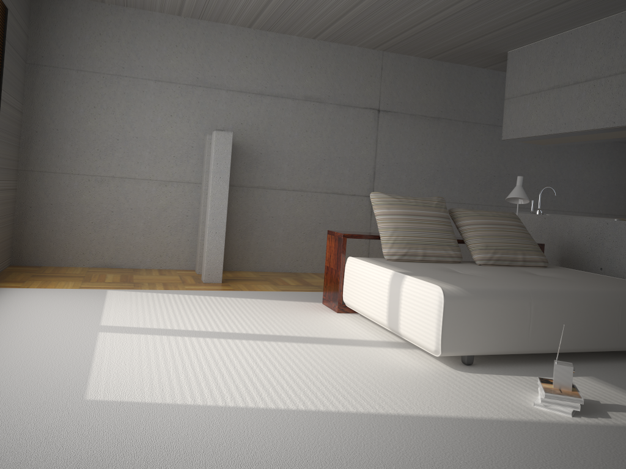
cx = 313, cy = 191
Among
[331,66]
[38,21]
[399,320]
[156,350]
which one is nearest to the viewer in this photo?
[156,350]

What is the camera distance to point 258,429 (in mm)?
2347

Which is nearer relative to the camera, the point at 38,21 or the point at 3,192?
the point at 3,192

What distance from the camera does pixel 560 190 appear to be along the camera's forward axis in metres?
8.63

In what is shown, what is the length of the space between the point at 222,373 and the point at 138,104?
4.40 metres

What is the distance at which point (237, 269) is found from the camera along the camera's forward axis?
22.9 ft

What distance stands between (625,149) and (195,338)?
8243 millimetres

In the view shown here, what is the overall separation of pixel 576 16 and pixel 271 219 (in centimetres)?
425

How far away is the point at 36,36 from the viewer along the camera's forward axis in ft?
20.3

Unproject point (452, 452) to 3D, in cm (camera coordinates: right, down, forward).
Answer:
(59, 110, 227)

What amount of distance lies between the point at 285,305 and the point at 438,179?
3.76m

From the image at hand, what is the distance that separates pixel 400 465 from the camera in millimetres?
2116

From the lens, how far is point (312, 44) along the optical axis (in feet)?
23.8

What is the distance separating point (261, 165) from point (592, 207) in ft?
18.3

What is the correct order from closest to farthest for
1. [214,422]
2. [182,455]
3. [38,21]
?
1. [182,455]
2. [214,422]
3. [38,21]

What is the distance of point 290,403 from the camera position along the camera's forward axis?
8.73 ft

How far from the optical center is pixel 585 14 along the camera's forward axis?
5.68m

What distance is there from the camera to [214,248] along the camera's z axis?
233 inches

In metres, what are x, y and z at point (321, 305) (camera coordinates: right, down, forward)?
(0.08, 1.09, 5.17)

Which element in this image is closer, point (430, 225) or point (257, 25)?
point (430, 225)

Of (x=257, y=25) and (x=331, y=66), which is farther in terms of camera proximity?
(x=331, y=66)

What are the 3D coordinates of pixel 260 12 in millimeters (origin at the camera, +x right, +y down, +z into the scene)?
(-621, -2102, 6347)

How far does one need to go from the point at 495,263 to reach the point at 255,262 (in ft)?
10.6
